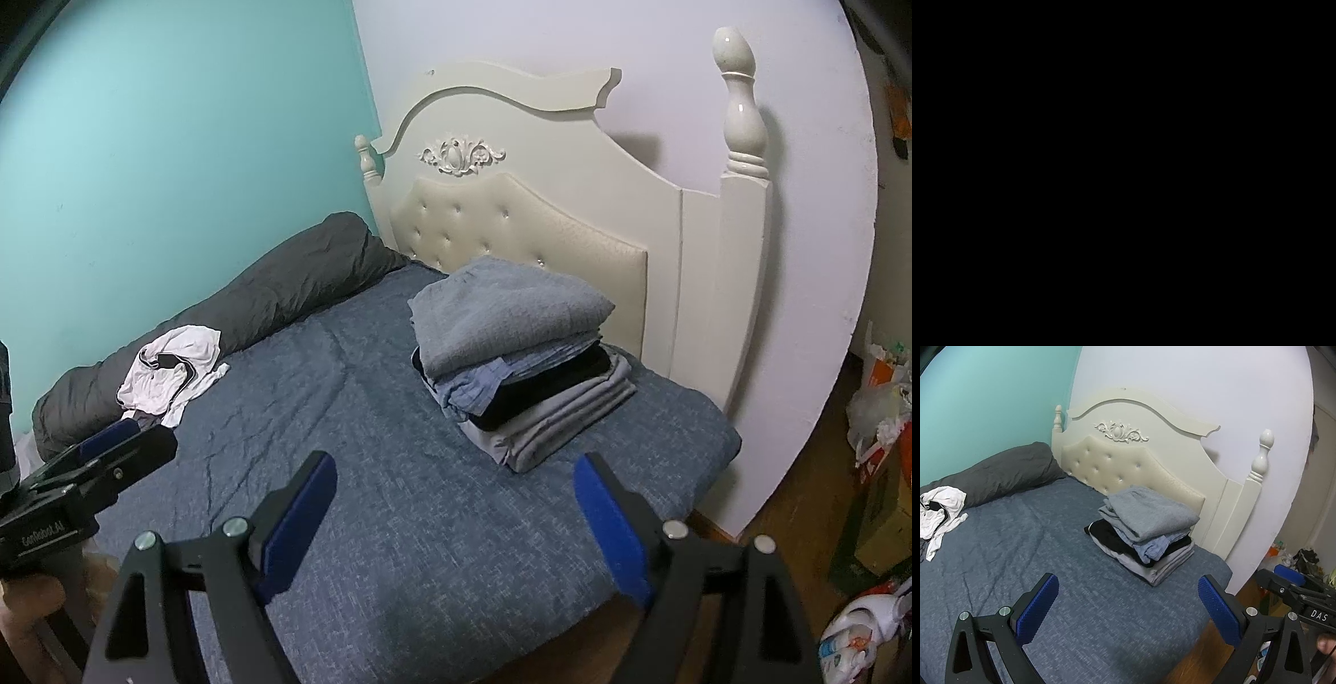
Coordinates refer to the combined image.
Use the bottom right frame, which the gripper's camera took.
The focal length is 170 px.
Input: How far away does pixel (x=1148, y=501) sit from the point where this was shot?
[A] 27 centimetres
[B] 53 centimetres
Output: B
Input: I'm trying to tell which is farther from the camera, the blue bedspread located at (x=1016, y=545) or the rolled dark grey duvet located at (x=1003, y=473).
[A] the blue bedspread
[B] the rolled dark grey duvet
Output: B
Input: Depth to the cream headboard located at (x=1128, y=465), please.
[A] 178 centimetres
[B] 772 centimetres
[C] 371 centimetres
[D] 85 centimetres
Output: D
